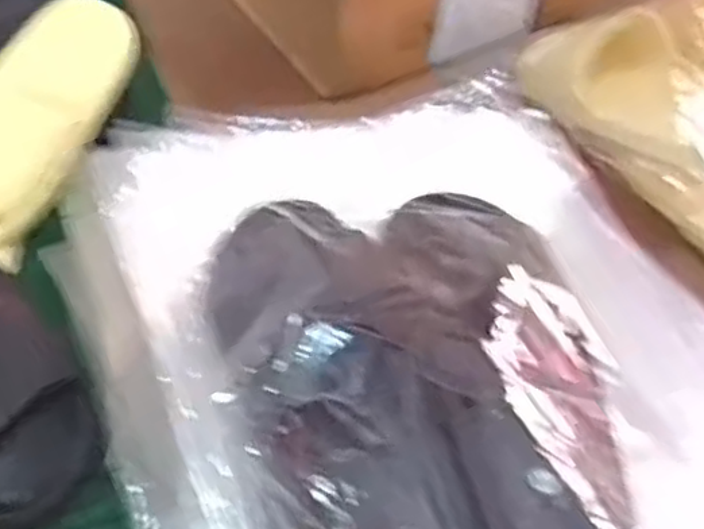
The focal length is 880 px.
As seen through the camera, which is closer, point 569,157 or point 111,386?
point 111,386

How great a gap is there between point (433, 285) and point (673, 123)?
22.1 cm

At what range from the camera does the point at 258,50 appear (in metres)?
0.81

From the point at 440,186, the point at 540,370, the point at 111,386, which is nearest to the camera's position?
the point at 540,370

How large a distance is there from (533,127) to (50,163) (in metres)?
0.35

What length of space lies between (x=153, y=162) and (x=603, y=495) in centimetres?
33.0

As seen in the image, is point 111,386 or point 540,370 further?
point 111,386

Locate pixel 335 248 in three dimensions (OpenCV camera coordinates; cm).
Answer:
(-1.1, -1.0, 51.8)

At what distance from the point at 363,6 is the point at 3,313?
0.39 metres

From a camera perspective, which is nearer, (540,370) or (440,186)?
(540,370)

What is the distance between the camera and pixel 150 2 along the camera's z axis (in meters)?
0.88

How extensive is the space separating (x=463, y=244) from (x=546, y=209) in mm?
114

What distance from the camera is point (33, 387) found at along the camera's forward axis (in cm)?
50.0

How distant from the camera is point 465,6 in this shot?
0.74 metres

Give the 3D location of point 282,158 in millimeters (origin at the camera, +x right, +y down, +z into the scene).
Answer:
(-50, -75, 614)

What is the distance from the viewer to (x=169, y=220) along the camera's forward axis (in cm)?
55.7

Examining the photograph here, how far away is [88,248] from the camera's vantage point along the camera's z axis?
22.07 inches

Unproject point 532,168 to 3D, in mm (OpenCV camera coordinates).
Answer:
(123, -69, 641)

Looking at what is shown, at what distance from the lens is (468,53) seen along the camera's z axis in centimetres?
77.4

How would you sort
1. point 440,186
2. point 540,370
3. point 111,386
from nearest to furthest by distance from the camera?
point 540,370 → point 111,386 → point 440,186

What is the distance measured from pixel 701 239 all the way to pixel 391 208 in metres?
0.22

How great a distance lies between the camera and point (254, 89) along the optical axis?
822mm

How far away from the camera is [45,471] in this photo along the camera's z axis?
49.3cm
